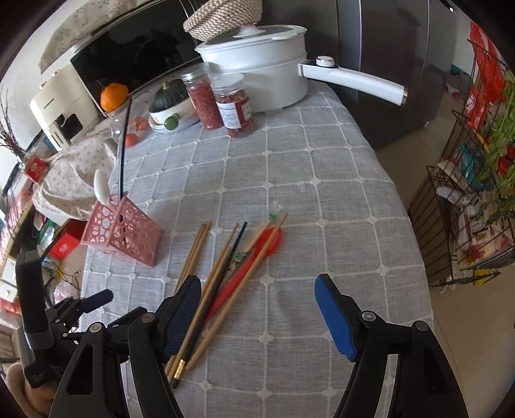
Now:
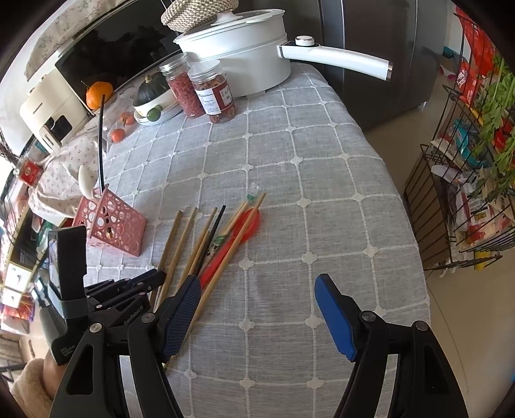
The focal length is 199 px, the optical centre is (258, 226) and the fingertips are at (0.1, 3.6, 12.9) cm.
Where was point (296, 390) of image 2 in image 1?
[313, 399]
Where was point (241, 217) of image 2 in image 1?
[263, 234]
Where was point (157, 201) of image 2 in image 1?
[174, 211]
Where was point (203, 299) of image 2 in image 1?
[224, 313]
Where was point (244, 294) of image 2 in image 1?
[264, 308]
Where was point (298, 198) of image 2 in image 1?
[317, 219]
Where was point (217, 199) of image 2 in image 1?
[238, 215]
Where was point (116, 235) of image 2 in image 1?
[132, 245]
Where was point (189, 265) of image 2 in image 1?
[209, 279]
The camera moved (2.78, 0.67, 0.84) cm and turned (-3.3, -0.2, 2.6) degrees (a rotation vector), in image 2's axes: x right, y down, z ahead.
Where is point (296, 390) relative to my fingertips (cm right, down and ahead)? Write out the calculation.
Match in image 1: (313, 399)
Lens distortion: too large to triangulate
Estimated depth: about 15.0 cm
Right of the camera: about 3.9 cm
Down from the camera: about 16.9 cm
From the fingertips = (right, down, depth) - fingertips = (3.9, 16.9, 15.0) - (0.1, 3.6, 12.9) = (3.8, 13.3, 2.1) cm
If I closed now, would that point be between the fingertips? no
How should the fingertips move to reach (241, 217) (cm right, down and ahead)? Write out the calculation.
Match in image 1: (263, 234)
Lens distortion: small
Without the rotation = (263, 234) rotated by (3.3, 0.2, -2.6) degrees = (264, 222)
Disparity in x = 264 - 241 = 23 px
Pixels from centre = 264 - 258 = 6 px
Depth = (focal length * move right - pixels from centre * move ahead) / disparity = (199 * 2.78 - 6 * 0.84) / 23 = (553.22 - 5.04) / 23 = 548.18 / 23 = 23.8 cm
Right of the camera = (x - centre x) * depth / focal length = (241 - 258) * 23.8 / 199 = -2.0 cm
Down from the camera = (y - centre y) * depth / focal length = (217 - 226) * 23.8 / 199 = -1.1 cm
From the fingertips = (right, down, depth) - fingertips = (-2.0, -1.1, 23.8) - (0.1, 3.6, 12.9) = (-2.1, -4.7, 10.9) cm
If I closed now, would that point be between the fingertips? no
